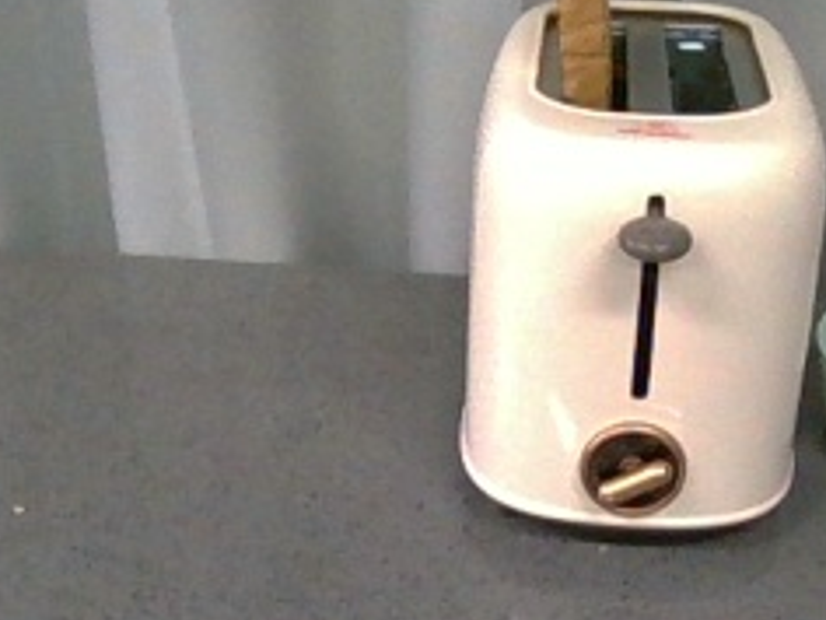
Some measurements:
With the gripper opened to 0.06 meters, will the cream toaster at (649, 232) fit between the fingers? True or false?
false

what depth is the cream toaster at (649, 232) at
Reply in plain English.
The range from the camera to the cream toaster at (649, 232) is 46.1 centimeters.

